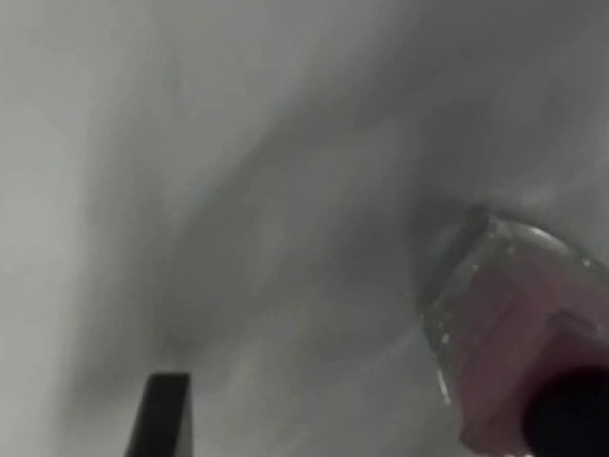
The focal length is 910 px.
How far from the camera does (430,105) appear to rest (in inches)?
6.41

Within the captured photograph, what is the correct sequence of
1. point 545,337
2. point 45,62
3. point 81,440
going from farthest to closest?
1. point 81,440
2. point 45,62
3. point 545,337

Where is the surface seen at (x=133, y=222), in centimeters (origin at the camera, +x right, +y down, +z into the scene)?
(-3.2, -0.1, 16.6)

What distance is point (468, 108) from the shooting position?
16.3cm

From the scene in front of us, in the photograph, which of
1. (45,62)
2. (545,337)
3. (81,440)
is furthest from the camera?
(81,440)

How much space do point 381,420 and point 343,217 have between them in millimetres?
44

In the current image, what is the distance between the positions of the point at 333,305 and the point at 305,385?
18 mm

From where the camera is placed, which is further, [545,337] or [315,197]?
[315,197]

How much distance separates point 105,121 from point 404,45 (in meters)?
0.054

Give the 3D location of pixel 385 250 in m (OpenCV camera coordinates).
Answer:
(0.015, 0.004, 0.171)

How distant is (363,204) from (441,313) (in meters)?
0.024

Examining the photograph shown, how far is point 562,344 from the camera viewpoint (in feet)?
0.426

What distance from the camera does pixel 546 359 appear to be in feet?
0.427

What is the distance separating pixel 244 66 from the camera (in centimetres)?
15.9

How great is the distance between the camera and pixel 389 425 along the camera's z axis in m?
0.183

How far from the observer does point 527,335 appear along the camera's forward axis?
0.436 feet

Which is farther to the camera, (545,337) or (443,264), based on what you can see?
(443,264)

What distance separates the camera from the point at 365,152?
0.541 feet

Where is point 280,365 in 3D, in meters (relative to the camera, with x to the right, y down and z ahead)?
(-0.005, 0.027, 0.177)

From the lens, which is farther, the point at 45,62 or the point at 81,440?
the point at 81,440

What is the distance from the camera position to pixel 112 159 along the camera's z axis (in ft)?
0.532

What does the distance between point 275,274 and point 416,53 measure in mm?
47
